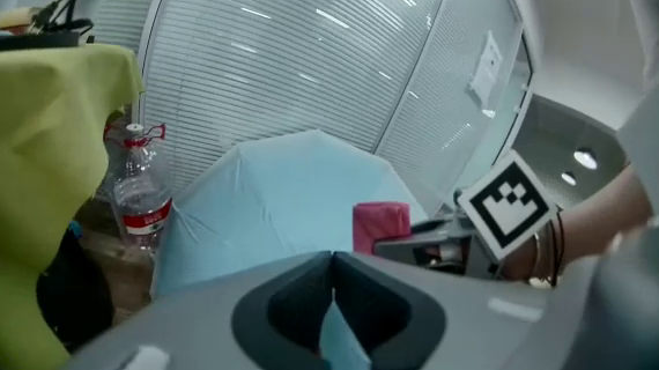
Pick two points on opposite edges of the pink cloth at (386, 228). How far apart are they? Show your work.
True size ~ 7.4 cm
Edge pixels: (353, 228), (411, 228)
Apparent size = 411 - 353 = 58 px
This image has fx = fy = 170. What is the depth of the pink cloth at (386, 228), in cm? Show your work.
Depth = focal length * true size / apparent size = 170 * 7.4 / 58 = 21.7 cm
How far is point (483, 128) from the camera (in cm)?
131.2
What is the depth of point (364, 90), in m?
0.771
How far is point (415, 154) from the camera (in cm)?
110.4
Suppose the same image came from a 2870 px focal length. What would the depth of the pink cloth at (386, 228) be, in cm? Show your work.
Depth = focal length * true size / apparent size = 2870 * 7.4 / 58 = 366.2 cm
